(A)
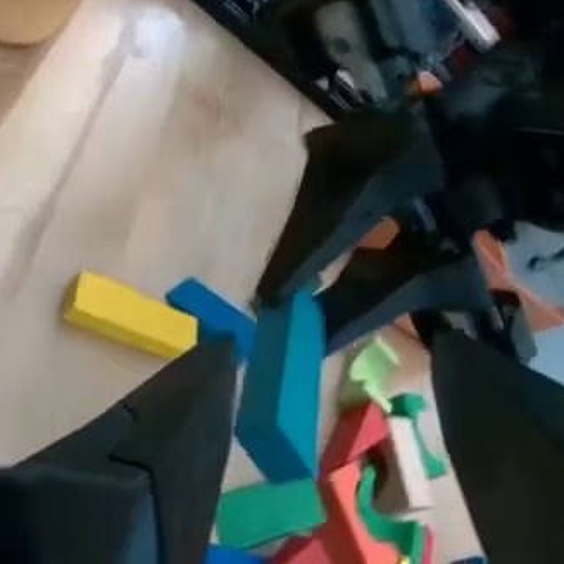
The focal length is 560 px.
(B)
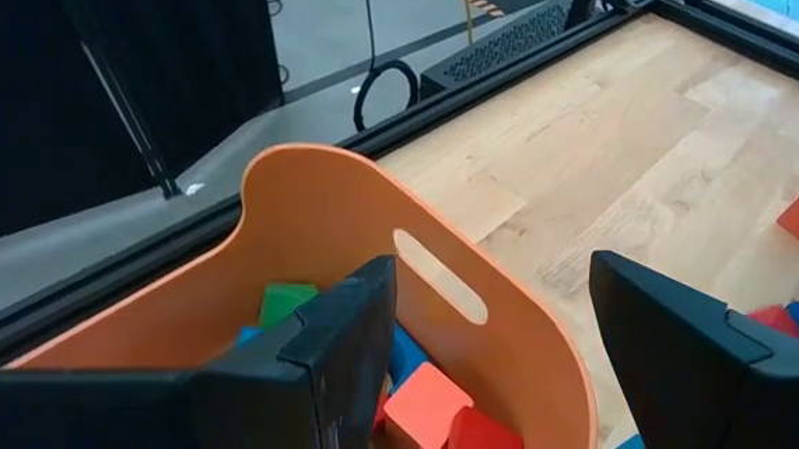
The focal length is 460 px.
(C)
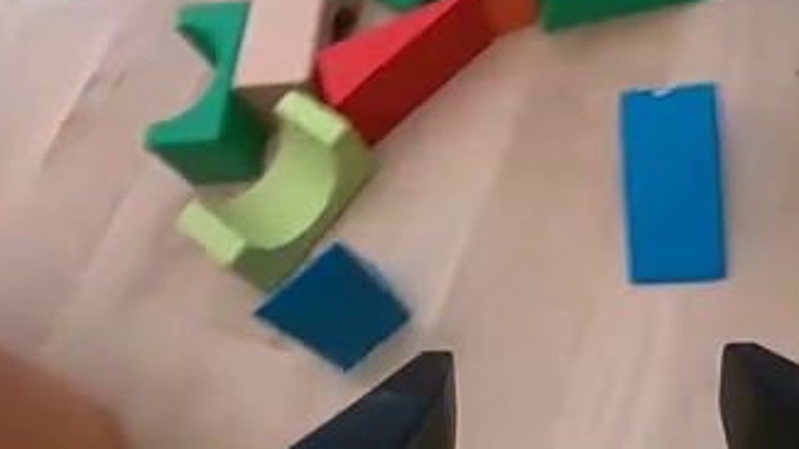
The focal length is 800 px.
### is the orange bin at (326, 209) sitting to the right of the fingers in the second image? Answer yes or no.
No

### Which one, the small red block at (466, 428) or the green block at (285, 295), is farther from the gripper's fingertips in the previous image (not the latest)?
The green block

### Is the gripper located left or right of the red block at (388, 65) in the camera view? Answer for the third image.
Right

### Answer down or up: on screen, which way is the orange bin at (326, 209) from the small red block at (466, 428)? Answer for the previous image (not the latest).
Up

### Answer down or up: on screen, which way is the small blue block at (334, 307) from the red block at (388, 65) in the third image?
Down

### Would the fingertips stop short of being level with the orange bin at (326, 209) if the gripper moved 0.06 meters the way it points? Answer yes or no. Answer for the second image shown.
Yes

